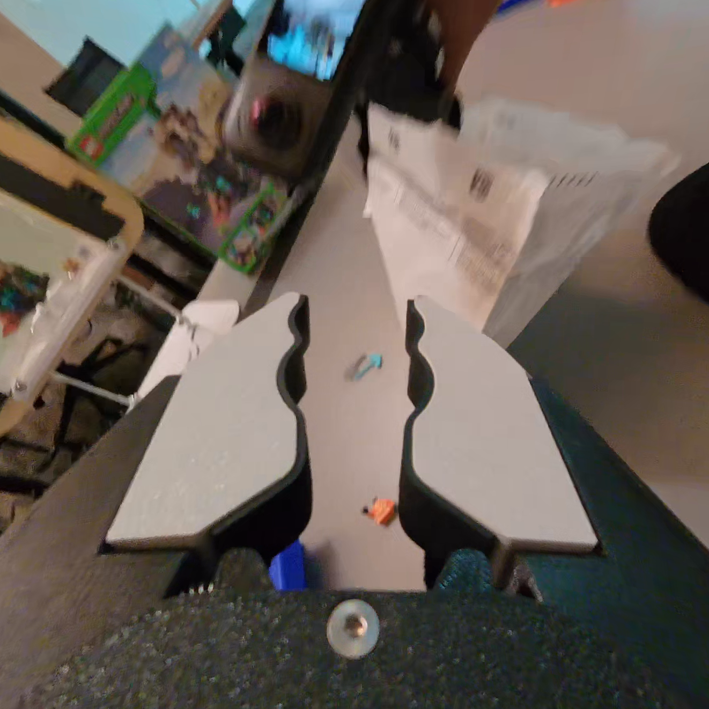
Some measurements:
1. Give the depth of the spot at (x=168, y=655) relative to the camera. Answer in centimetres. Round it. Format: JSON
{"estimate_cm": 5}
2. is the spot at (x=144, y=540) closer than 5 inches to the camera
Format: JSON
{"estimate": true}
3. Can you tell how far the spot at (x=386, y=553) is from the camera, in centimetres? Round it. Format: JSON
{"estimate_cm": 34}
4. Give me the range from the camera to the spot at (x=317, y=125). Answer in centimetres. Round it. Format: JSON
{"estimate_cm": 16}
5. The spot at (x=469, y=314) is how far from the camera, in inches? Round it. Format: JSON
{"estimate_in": 9}
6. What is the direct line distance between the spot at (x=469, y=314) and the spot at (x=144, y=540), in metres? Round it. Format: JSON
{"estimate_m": 0.21}
